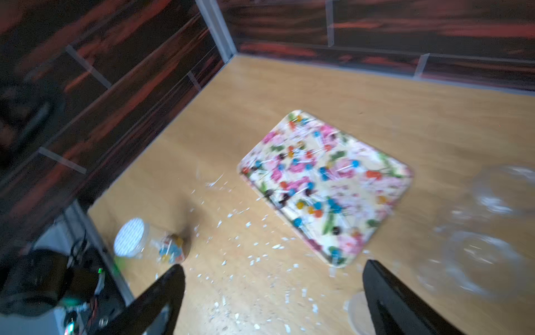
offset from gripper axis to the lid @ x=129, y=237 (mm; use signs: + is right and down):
-234, 146
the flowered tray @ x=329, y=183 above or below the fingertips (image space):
above
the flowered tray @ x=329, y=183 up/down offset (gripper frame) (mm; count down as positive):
107
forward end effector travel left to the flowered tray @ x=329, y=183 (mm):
258
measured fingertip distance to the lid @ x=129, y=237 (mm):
318
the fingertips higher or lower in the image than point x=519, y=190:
lower
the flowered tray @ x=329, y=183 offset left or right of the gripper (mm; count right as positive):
114
